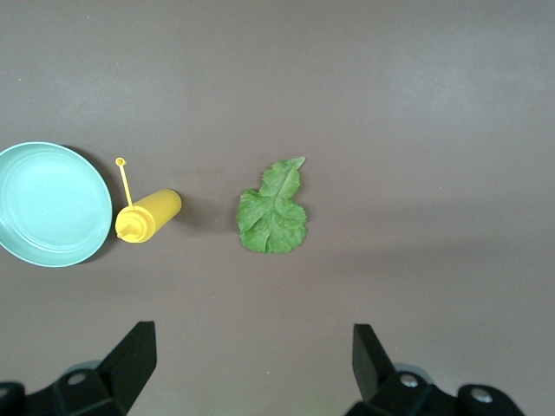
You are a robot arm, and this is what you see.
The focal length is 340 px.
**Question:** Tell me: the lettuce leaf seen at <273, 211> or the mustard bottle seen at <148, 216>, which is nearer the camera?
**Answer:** mustard bottle

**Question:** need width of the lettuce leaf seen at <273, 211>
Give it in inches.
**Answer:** 4

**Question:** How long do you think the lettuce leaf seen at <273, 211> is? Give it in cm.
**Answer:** 14

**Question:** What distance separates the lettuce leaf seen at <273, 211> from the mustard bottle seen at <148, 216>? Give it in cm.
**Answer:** 20

